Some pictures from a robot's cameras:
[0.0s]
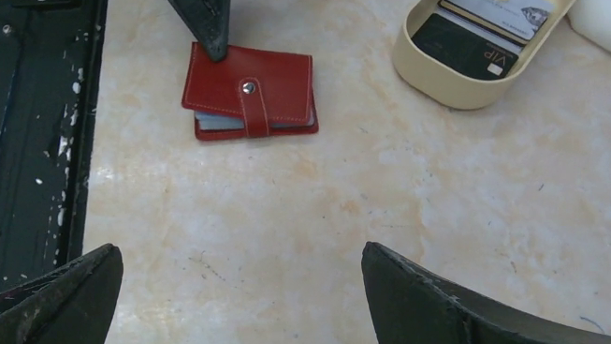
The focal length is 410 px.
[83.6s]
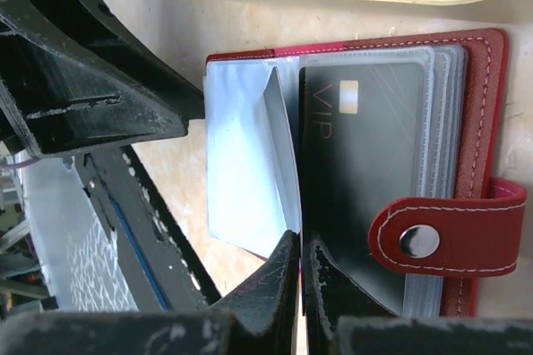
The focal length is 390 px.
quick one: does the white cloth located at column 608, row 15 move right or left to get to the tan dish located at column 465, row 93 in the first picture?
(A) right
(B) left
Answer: B
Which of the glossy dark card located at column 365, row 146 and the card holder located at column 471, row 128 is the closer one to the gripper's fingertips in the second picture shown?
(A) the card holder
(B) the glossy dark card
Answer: B
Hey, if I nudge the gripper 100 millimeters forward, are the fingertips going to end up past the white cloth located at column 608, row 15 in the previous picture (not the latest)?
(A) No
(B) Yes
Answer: A
